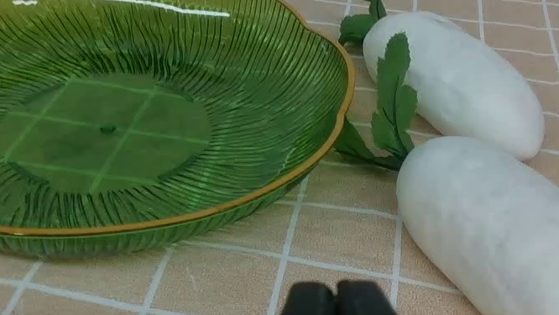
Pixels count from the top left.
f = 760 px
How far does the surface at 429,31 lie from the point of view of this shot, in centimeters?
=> 44.5cm
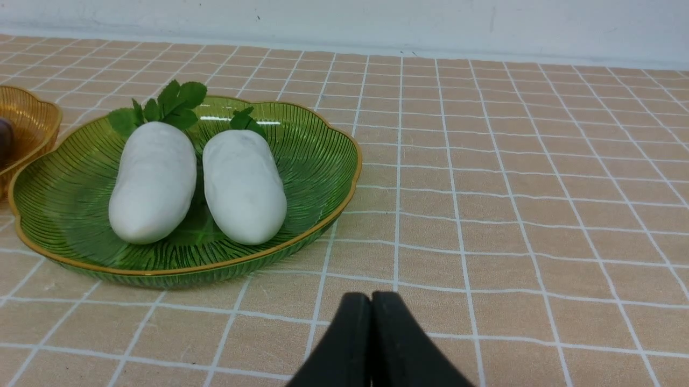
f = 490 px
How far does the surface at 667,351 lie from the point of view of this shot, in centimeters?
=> 11.6cm
